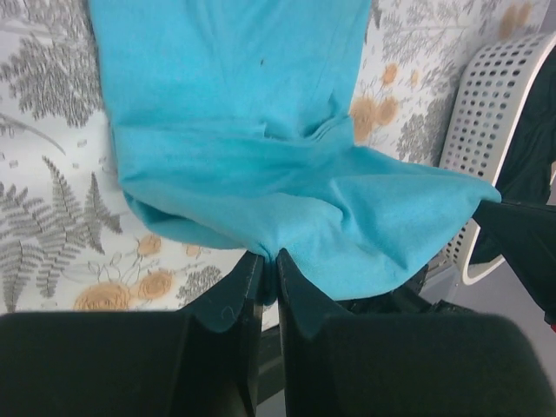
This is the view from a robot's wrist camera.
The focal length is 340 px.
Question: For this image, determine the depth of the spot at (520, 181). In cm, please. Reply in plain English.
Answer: Seen from the camera, the spot at (520, 181) lies at a depth of 44.1 cm.

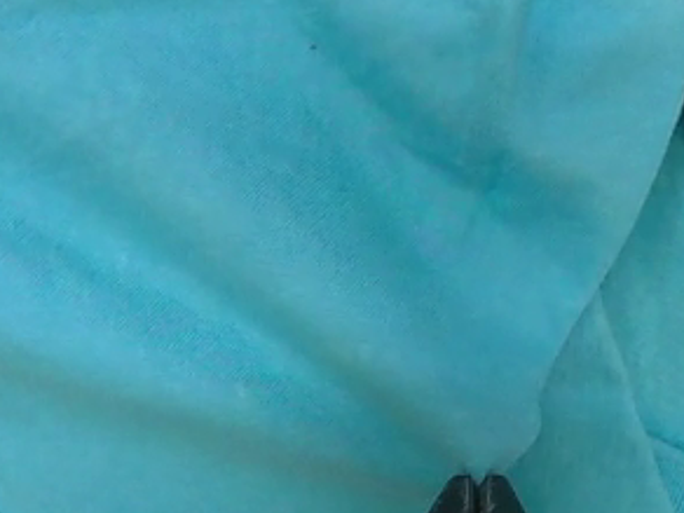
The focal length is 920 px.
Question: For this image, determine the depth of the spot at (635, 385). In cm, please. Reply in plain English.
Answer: Seen from the camera, the spot at (635, 385) lies at a depth of 16.5 cm.

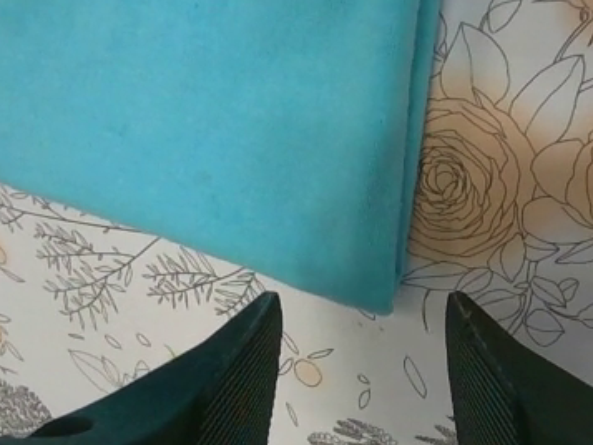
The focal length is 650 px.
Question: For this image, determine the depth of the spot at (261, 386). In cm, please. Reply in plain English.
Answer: Seen from the camera, the spot at (261, 386) lies at a depth of 12.0 cm.

